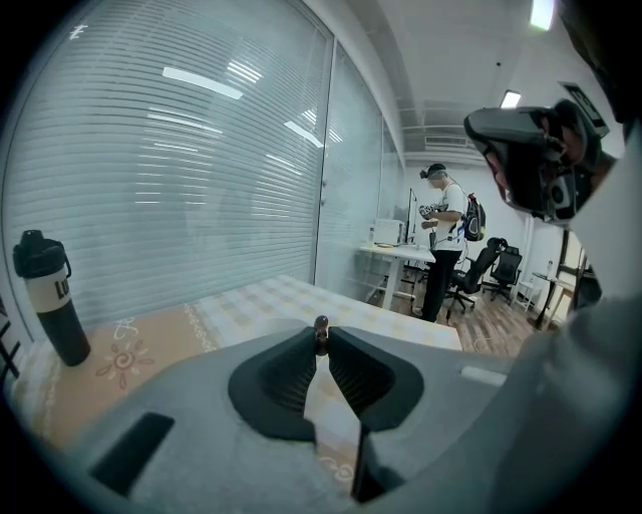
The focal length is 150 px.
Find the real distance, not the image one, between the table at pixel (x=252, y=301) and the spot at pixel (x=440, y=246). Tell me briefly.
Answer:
I get 1.547 metres.
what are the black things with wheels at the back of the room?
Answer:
office chairs
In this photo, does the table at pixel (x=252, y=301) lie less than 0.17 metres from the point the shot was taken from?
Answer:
No.
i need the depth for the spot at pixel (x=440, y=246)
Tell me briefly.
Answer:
Looks like 1.197 metres.
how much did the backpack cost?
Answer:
can't tell from the photo
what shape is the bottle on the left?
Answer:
roughly cylindrical
